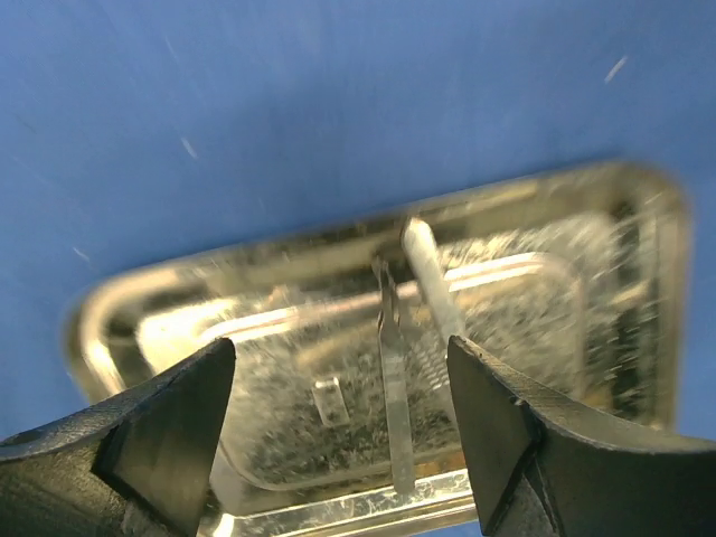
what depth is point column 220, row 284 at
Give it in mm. 171 mm
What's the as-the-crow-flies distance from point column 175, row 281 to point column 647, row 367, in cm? 20.7 cm
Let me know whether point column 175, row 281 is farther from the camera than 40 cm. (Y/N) N
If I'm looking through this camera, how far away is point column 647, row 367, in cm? 19.5 cm
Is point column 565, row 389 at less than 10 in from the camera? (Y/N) Y
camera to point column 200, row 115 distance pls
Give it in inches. 5.8 in
